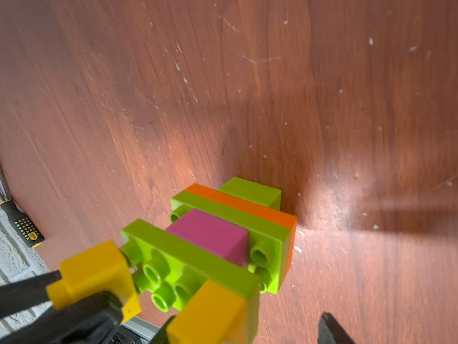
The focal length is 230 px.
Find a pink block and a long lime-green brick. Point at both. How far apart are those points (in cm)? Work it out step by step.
Pink block: at (219, 237), depth ≈ 9.5 cm
Long lime-green brick: at (188, 259), depth ≈ 8.3 cm
Gap in the image plane ≈ 1.1 cm
Depth gap = 9.5 − 8.3 = 1.2 cm
Straight-line distance = √(gap in the image plane² + depth gap²) = √(1.1² + 1.2²) = 1.6 cm
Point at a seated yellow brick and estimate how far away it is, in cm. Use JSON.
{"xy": [95, 272], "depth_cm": 8.4}
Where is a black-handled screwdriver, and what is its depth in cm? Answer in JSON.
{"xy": [21, 222], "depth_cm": 42.7}
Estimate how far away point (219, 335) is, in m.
0.065
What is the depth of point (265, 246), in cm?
9.7
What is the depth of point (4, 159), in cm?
35.4
